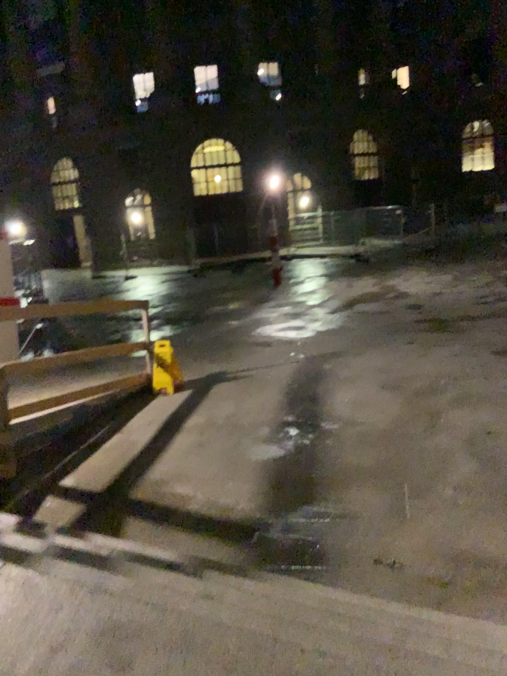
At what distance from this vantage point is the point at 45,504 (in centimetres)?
442

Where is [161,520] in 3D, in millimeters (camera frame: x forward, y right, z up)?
(4074, -656, -1364)

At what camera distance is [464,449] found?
4777mm

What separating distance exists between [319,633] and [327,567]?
1.49 meters

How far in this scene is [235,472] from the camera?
4703 mm

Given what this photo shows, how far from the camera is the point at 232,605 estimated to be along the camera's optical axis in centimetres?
223

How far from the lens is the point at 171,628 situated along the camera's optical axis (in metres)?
1.88

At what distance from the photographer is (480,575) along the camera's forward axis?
10.5ft

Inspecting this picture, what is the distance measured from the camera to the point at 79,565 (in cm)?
262

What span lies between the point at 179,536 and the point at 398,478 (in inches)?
69.0

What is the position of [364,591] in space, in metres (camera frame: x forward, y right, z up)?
(3.10, 0.61, -1.43)

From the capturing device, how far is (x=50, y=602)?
206 centimetres

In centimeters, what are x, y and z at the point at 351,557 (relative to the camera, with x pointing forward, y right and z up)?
(346, 60, -138)

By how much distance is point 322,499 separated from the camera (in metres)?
4.19
